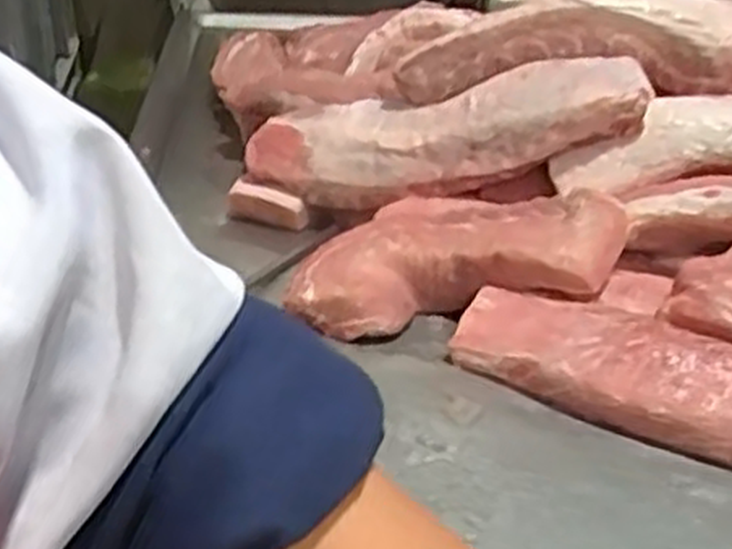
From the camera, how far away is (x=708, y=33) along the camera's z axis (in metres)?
1.066

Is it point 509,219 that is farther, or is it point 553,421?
point 509,219

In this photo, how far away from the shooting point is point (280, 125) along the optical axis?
117.2cm

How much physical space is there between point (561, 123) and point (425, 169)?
0.153 metres

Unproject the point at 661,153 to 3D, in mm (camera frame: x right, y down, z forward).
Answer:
(300, -121, 1017)

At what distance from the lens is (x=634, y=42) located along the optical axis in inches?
41.74

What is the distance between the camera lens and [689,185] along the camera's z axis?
98.3 cm

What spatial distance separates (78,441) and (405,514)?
3.64 inches

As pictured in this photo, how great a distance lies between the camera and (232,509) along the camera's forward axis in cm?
22.6

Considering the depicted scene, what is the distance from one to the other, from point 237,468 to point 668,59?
3.147ft

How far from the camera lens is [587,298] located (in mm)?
938

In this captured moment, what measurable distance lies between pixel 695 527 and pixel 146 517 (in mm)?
589

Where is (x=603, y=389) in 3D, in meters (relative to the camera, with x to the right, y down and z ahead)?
(0.203, 0.100, 0.832)

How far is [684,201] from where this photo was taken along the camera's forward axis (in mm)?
961

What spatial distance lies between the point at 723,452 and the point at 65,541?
68.4cm

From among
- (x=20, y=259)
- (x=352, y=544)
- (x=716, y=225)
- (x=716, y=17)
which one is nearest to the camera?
(x=20, y=259)

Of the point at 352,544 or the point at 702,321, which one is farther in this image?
the point at 702,321

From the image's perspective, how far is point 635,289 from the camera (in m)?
0.977

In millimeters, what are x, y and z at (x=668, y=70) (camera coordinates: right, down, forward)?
(320, -214, 1073)

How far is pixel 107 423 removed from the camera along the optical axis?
22.6 centimetres

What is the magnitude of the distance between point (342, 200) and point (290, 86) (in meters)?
0.231

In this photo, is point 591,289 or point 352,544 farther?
point 591,289

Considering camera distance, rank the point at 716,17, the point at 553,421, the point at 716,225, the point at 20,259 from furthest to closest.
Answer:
the point at 716,17 > the point at 716,225 > the point at 553,421 > the point at 20,259
